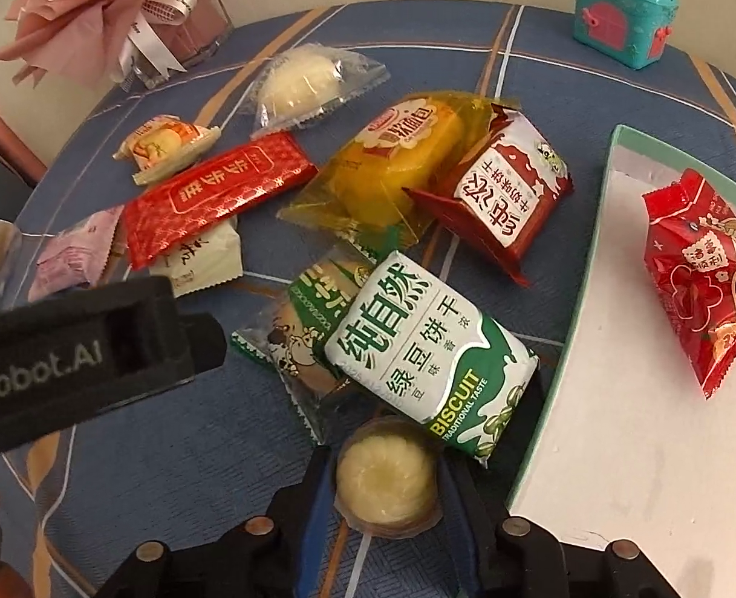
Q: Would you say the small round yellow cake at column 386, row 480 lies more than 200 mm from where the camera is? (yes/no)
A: No.
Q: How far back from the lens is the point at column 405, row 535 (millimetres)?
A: Approximately 100 mm.
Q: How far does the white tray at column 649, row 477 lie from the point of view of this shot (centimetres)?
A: Approximately 10 cm.
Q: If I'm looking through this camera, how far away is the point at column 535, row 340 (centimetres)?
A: Approximately 14 cm.
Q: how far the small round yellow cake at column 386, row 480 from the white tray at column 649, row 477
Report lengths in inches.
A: Approximately 4 in.
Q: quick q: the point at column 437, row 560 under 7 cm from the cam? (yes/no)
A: No.
